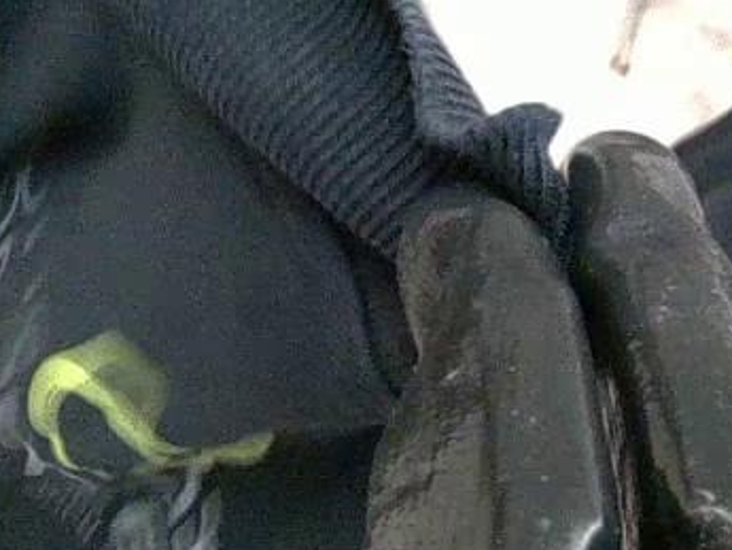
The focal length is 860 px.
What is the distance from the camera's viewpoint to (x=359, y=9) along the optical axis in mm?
94

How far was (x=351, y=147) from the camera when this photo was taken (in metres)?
0.09

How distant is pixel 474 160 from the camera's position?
87mm

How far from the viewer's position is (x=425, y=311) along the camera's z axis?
7.2 cm

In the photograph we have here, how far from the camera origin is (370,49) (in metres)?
0.09

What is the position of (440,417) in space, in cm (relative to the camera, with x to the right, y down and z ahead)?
(0.5, 1.0, 6.0)

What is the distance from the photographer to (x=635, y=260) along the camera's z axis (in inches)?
2.81

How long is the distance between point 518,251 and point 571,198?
0.01 meters

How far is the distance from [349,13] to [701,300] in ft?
0.17

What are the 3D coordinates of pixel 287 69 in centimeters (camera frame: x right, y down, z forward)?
(-0.9, -2.3, 9.6)

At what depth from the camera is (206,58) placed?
100 millimetres

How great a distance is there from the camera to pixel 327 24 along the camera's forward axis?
95 mm

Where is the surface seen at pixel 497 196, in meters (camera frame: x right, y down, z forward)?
(0.013, -0.008, 0.085)

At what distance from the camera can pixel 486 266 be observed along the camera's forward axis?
2.82 inches

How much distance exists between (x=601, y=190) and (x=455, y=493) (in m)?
0.04
